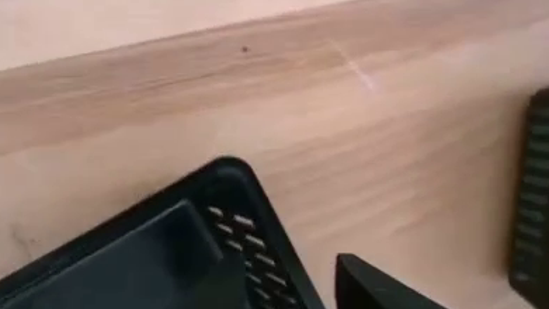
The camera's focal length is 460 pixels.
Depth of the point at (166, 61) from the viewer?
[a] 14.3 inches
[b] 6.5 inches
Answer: [b] 6.5 inches
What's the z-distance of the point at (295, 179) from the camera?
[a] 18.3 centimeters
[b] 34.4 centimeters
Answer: [a] 18.3 centimeters
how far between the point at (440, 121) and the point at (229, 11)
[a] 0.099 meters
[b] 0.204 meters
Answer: [a] 0.099 meters
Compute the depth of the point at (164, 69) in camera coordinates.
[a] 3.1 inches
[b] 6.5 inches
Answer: [b] 6.5 inches
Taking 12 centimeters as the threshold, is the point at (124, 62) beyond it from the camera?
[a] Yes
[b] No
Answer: [a] Yes
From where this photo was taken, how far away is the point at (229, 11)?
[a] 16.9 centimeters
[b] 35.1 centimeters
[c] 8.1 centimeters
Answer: [a] 16.9 centimeters
